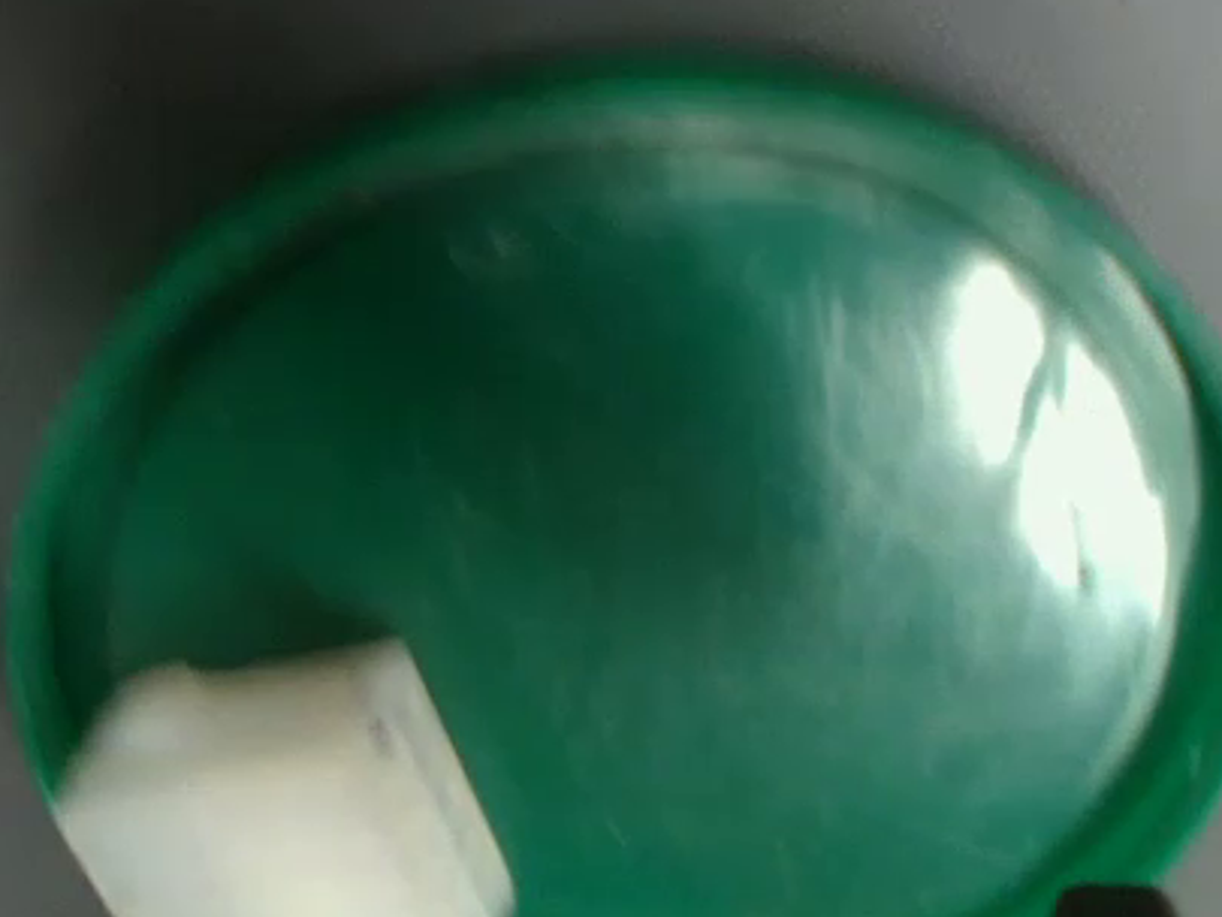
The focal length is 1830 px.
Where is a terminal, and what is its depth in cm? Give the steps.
Pixel: (294, 834)
Edge pixels: (90, 881), (489, 832)
Apparent size = √((489 − 90)² + (881 − 832)²) = 402 px
Real size ≈ 2.9 cm
Depth = focal length × real size / apparent size = 1830 × 2.9 / 402 = 13.2 cm
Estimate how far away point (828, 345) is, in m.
0.12
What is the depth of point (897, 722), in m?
0.14
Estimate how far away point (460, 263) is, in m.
0.12
